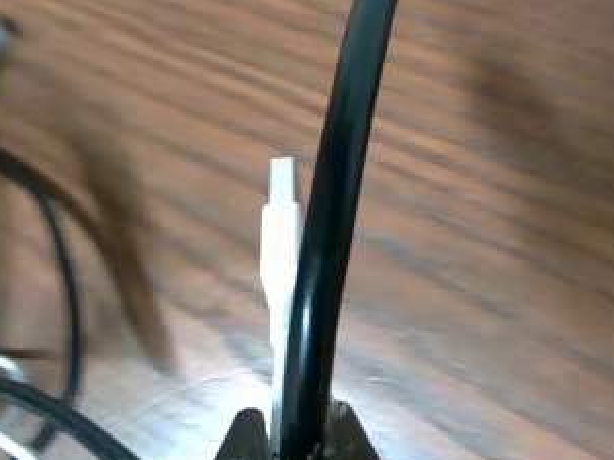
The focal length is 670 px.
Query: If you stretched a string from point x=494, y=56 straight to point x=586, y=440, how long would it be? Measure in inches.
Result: 3.8 in
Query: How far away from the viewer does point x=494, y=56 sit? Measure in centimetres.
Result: 16.9 cm
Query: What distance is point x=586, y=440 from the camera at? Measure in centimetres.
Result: 16.0 cm
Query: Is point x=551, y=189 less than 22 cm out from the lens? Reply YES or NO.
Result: YES
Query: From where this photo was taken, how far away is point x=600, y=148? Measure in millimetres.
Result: 161 mm
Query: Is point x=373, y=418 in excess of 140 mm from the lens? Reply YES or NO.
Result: YES
